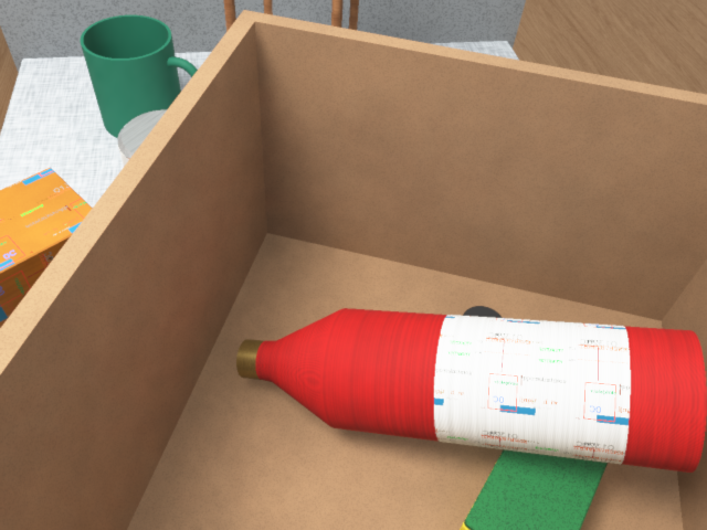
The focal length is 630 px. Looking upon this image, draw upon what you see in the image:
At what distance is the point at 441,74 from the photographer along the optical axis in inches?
17.44

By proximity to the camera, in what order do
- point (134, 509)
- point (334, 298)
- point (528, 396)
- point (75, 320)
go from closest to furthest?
point (75, 320) → point (528, 396) → point (134, 509) → point (334, 298)

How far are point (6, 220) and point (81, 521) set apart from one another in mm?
180

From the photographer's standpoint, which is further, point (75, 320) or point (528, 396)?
point (528, 396)

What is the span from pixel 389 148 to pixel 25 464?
1.096ft

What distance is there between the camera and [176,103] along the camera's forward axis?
378 millimetres

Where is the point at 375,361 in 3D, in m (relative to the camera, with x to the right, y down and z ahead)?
(0.014, 0.064, 0.416)

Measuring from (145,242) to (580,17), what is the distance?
2364mm

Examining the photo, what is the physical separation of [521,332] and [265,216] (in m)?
0.281

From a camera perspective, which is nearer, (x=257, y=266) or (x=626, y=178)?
(x=626, y=178)

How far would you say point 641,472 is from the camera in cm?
47.3

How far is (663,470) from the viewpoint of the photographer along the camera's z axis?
474 mm

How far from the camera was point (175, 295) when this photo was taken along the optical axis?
16.32 inches

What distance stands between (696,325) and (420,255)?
0.233 metres

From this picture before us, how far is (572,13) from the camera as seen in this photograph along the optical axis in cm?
233.3

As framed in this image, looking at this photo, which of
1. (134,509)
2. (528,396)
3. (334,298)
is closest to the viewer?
(528,396)

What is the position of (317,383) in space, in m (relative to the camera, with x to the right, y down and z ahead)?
(-0.024, 0.081, 0.427)

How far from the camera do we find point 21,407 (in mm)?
272

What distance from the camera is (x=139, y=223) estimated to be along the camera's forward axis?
342mm

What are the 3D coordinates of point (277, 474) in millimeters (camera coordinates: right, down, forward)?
(-55, 151, 454)

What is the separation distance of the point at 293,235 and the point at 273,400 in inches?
6.87

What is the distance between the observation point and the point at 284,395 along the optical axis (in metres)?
0.496

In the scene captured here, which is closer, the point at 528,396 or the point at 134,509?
the point at 528,396
